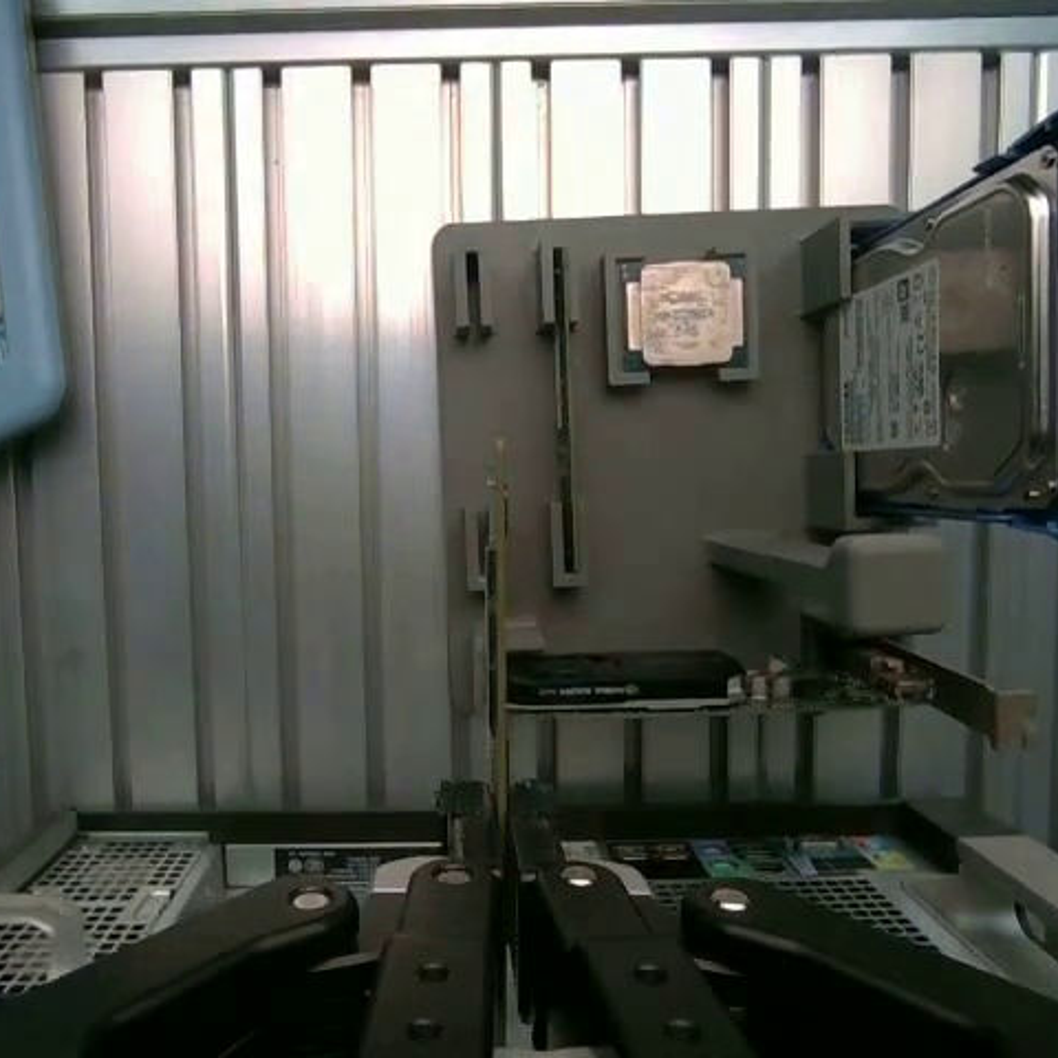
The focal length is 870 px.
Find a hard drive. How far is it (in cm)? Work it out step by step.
Pixel: (973, 402)
Edge pixels: (977, 179), (977, 512)
Span in pixels = 512 - 179 = 333 px
Physical span ≈ 10.3 cm
Distance from the camera = focal length · physical span / span in pixels = 870 · 10.3 / 333 = 26.9 cm
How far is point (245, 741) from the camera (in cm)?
40.0
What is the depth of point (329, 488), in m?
0.39
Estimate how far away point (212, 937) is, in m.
0.09
